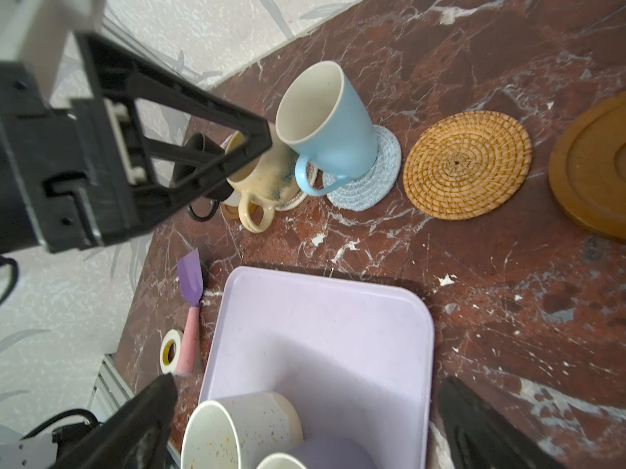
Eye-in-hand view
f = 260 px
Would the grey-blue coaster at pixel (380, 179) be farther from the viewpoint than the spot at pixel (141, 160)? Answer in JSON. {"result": true}
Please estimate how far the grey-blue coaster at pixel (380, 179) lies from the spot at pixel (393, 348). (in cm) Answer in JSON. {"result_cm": 17.1}
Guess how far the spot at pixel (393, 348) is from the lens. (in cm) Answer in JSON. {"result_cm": 25.4}
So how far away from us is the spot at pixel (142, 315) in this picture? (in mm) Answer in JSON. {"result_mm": 597}
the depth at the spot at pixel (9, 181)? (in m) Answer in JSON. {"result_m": 0.102}
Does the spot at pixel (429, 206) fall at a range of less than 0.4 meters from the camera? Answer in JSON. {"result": true}
